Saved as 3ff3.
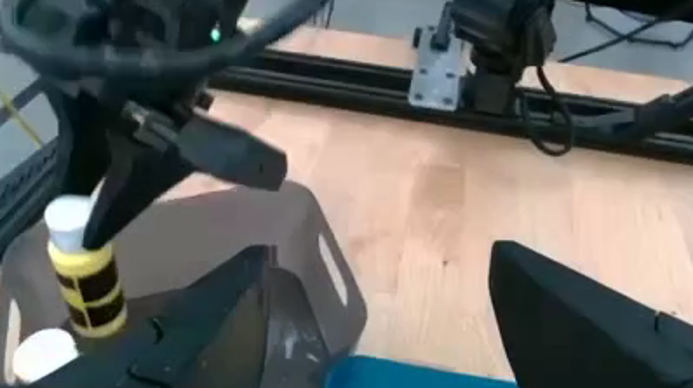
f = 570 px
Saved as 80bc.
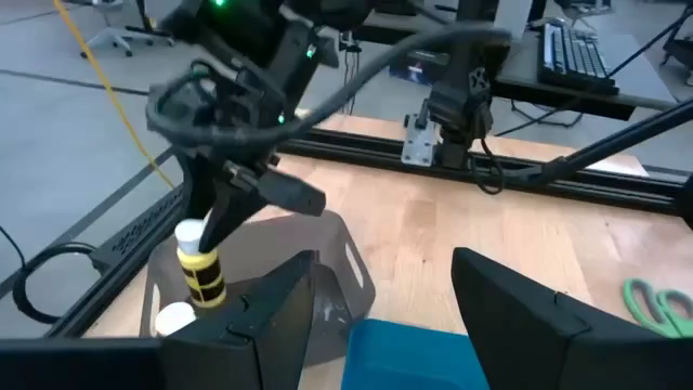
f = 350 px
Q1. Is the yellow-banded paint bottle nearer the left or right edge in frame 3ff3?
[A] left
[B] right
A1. [A]

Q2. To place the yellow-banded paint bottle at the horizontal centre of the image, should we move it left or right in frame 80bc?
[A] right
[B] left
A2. [A]

